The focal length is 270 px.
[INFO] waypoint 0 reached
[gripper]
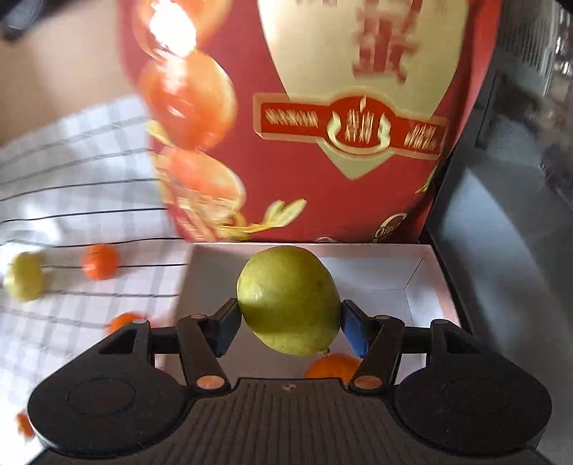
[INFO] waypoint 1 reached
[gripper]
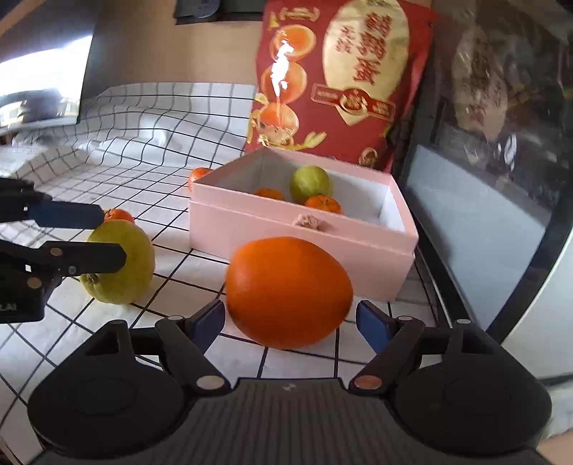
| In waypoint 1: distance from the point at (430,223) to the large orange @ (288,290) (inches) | 8.5 |
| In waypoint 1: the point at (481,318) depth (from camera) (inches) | 5.5 |
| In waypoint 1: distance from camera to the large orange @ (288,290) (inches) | 5.3 |
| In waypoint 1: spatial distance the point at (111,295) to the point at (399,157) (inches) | 16.7 |
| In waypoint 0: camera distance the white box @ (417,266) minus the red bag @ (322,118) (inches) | 3.0 |
